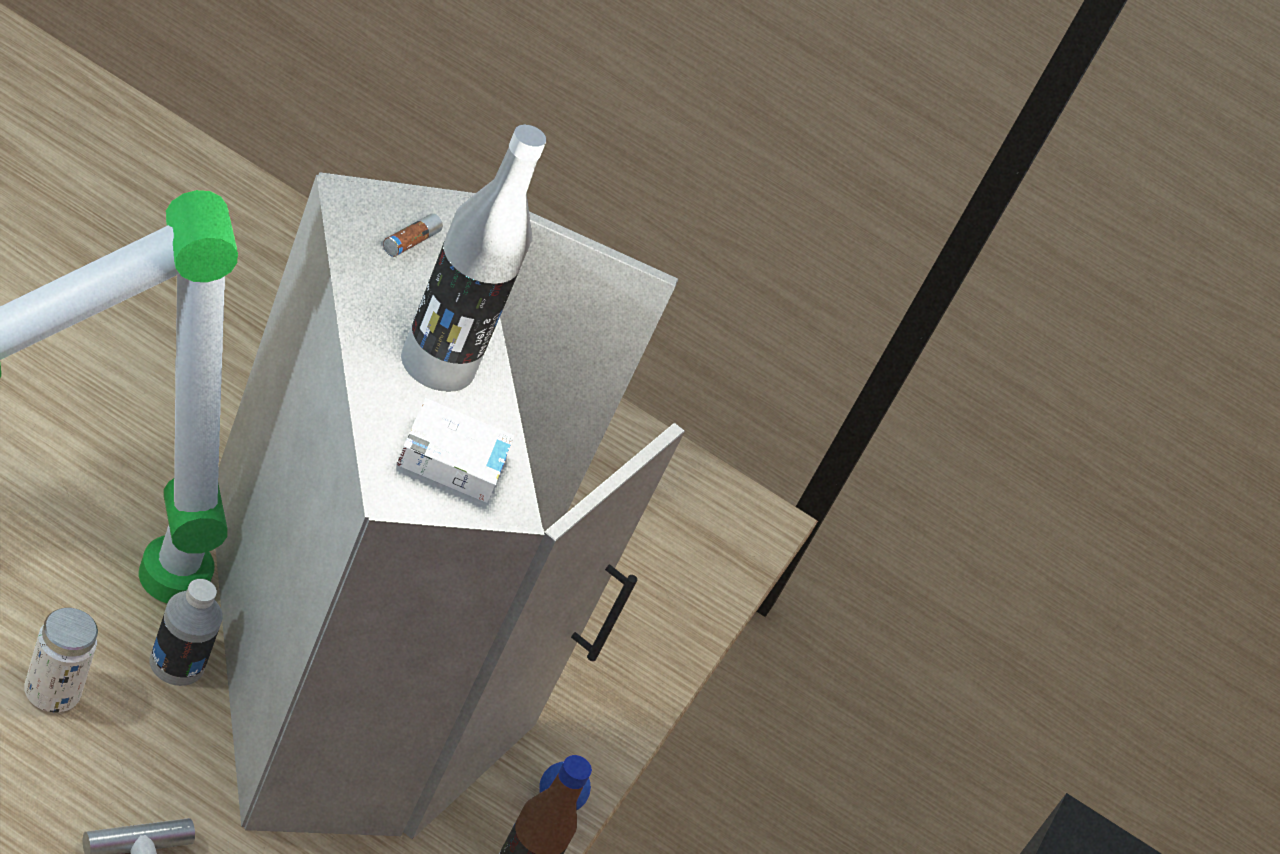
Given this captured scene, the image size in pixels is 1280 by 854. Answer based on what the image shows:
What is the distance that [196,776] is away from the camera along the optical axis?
2.725 m

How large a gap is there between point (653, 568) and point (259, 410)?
0.589 metres

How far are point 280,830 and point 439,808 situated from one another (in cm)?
17.5

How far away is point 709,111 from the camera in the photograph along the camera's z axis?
5431mm

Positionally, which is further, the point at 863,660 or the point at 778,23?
the point at 778,23

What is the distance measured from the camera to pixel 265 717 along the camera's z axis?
8.685ft

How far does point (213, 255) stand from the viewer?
248.3 centimetres

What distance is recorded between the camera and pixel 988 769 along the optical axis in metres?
4.403

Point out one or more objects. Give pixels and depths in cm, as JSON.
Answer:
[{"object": "box", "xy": [455, 450], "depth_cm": 242.0}, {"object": "jar", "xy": [61, 660], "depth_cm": 265.2}]

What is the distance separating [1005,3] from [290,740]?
396.4 cm

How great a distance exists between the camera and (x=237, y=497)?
9.403 feet

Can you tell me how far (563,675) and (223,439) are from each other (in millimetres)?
495

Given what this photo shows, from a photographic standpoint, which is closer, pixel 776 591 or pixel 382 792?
pixel 382 792

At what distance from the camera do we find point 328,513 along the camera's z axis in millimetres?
2488

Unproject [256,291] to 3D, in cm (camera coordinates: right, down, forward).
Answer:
(-48.4, -17.1, 325.7)

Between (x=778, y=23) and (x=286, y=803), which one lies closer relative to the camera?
(x=286, y=803)

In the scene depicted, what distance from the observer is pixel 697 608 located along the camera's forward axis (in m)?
3.138

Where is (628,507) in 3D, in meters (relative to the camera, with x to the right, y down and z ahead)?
(-0.012, 0.081, 2.596)
